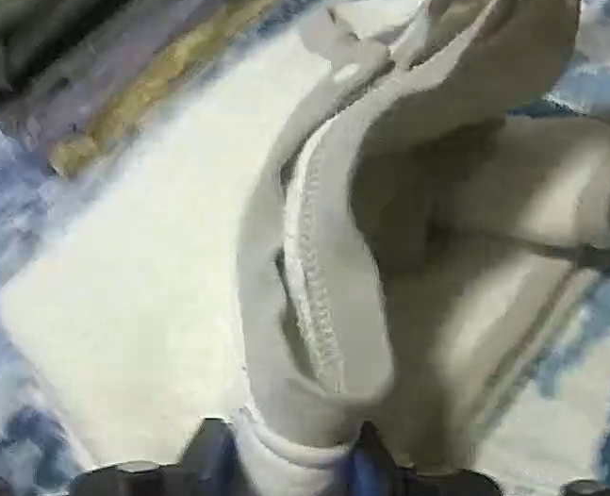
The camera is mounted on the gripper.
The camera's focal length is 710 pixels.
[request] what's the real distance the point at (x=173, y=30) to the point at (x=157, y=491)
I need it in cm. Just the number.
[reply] 54.7
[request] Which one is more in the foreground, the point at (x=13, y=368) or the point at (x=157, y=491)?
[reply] point at (x=157, y=491)
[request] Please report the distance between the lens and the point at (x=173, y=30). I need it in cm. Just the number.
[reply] 59.1
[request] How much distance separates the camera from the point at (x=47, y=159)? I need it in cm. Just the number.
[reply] 54.6
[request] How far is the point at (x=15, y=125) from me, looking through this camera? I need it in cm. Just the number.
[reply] 53.5
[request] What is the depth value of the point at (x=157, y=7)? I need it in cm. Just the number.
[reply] 59.2
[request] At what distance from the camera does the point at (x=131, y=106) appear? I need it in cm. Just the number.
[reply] 57.4
